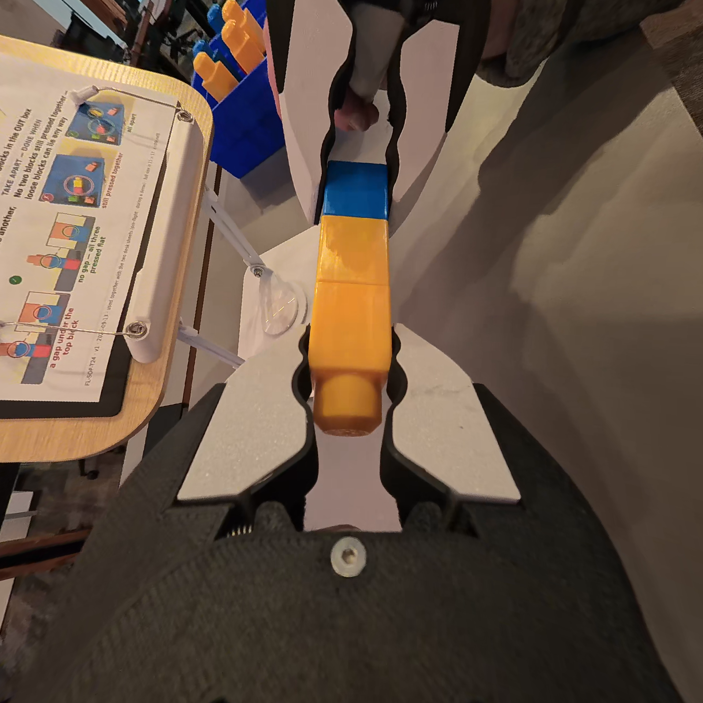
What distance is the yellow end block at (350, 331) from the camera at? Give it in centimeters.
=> Around 11.2 centimeters
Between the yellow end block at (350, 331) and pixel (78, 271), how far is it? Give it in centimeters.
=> Around 21.7 centimeters
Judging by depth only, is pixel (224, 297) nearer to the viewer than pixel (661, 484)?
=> No
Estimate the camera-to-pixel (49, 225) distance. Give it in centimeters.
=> Around 21.0 centimeters
